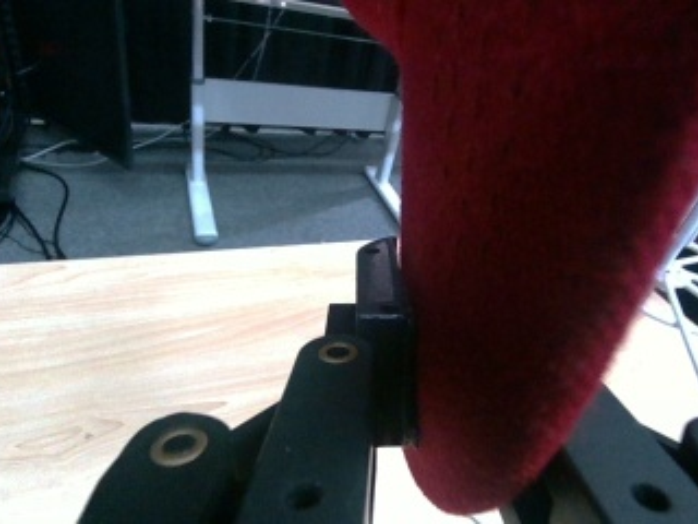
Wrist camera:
Tell which is farther away: the surface at (260, 278) or the red fabric at (559, 219).

surface at (260, 278)

What distance separates the surface at (677, 389) from the camera? Give it in cm. Number only.

46.8

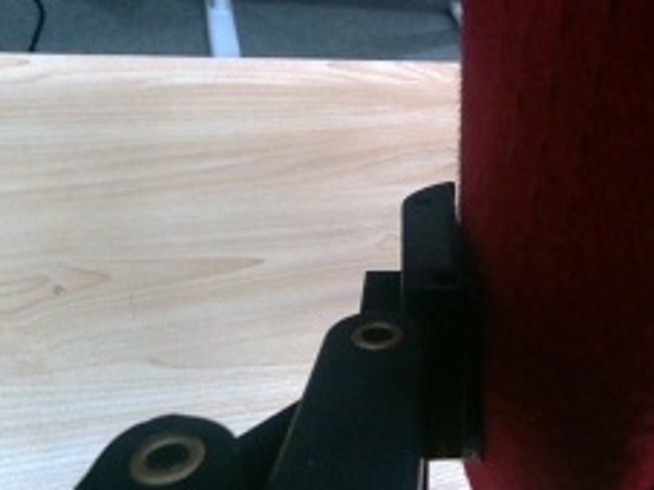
Tell which is farther away: the surface at (38, 278) or the surface at (396, 203).

surface at (396, 203)

What distance separates the surface at (159, 96) from the camera? Give it in cm. Number only.

41.3

